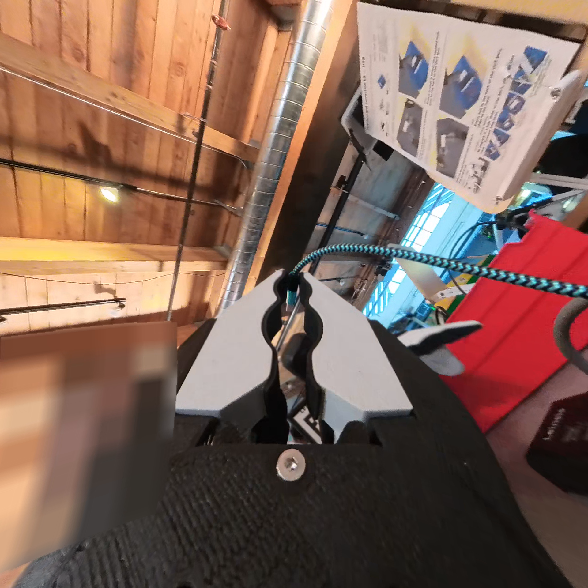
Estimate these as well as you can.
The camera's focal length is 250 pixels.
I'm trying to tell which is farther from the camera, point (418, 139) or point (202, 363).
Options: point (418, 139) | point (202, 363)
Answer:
point (418, 139)
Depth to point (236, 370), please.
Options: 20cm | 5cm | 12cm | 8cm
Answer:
8cm
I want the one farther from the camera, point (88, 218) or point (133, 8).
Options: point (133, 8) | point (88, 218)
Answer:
point (88, 218)
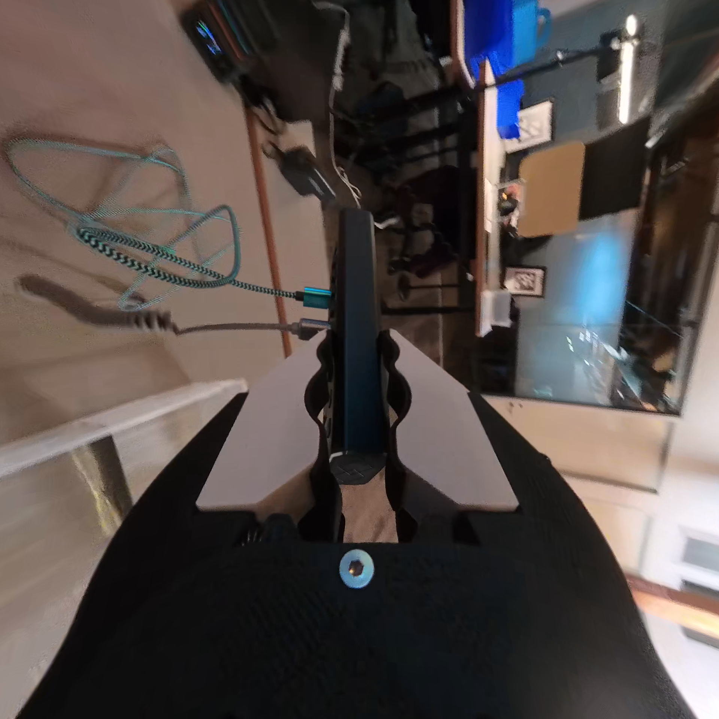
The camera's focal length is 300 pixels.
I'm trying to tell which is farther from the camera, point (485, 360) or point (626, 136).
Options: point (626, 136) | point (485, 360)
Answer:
point (485, 360)
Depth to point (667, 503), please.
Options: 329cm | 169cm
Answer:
329cm
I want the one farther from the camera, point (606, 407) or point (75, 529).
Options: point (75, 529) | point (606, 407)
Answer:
point (606, 407)
